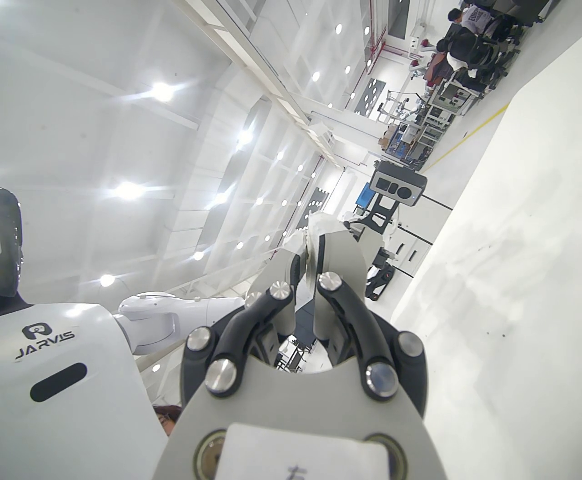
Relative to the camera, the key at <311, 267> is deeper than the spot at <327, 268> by 0.021 m.
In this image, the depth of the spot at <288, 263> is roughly 0.118 m.
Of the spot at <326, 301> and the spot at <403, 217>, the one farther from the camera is the spot at <403, 217>.
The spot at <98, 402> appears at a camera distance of 0.287 m.
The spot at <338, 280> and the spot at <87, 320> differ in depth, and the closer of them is the spot at <338, 280>.
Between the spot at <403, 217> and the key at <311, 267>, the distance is 2.511 m.
